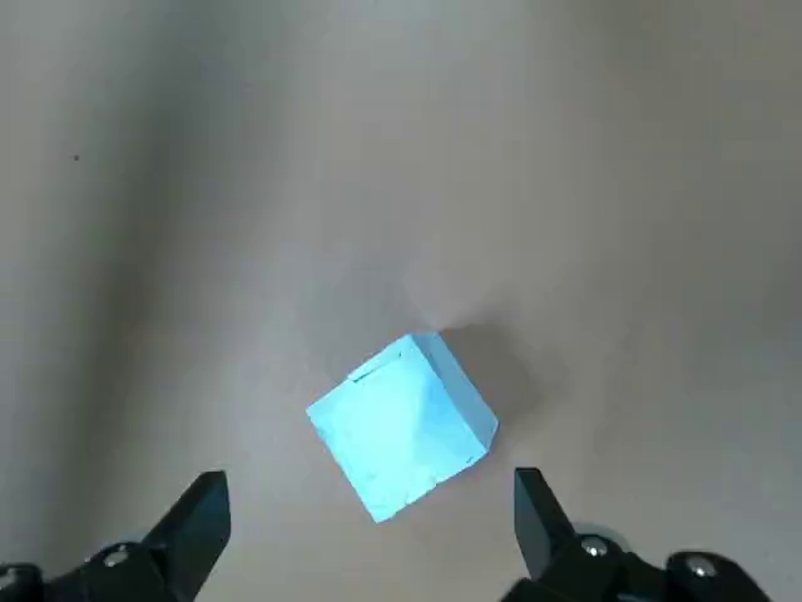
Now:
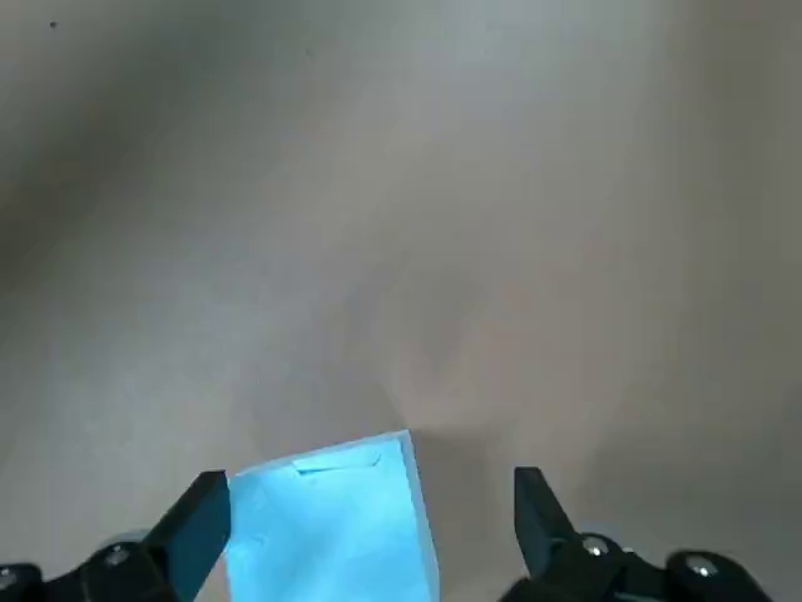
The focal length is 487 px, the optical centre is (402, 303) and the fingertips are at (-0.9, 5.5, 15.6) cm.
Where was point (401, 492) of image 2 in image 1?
[427, 374]
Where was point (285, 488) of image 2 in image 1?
[349, 394]
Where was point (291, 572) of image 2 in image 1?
[376, 453]
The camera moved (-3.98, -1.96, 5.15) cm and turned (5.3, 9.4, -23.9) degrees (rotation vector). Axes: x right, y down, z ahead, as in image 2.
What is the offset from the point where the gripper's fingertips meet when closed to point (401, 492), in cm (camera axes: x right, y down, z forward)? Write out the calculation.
Match in image 1: (427, 374)
Lens distortion: small
Without the rotation = (427, 374) rotated by (-5.3, -9.4, 23.9) degrees = (307, 408)
Shift in x = 307 - 401 = -94 px
Pixels from centre = 307 - 402 = -95 px
Depth = (focal length * move right - pixels from centre * move ahead) / shift = (487 * (-3.98) - (-95) * 5.15) / (-94) = (-1938.26 - (-489.25)) / (-94) = -1449.01 / (-94) = 15.4 cm
Right of the camera = (x - centre x) * depth / focal length = (401 - 402) * 15.4 / 487 = 0.0 cm
Down from the camera = (y - centre y) * depth / focal length = (492 - 303) * 15.4 / 487 = 6.0 cm
Offset = (right, down, depth) - fingertips = (0.0, 6.0, 15.4) - (-0.9, 5.5, 15.6) = (0.9, 0.5, -0.2) cm
Between the fingers? yes
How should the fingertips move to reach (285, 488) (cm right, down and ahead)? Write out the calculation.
Match in image 1: (349, 394)
Lens distortion: small
Without the rotation = (349, 394) rotated by (-5.3, -9.4, 23.9) degrees = (222, 396)
Shift in y = 396 - 488 = -92 px
Pixels from centre = 396 - 303 = 93 px
Depth = (focal length * move down - pixels from centre * move ahead) / shift = (487 * (-1.96) - 93 * 5.15) / (-92) = (-954.52 - 478.95) / (-92) = -1433.47 / (-92) = 15.6 cm
Right of the camera = (x - centre x) * depth / focal length = (285 - 402) * 15.6 / 487 = -3.7 cm
Down from the camera = (y - centre y) * depth / focal length = (488 - 303) * 15.6 / 487 = 5.9 cm
Offset = (right, down, depth) - fingertips = (-3.7, 5.9, 15.6) - (-0.9, 5.5, 15.6) = (-2.8, 0.4, 0.0) cm
Between the fingers? maybe
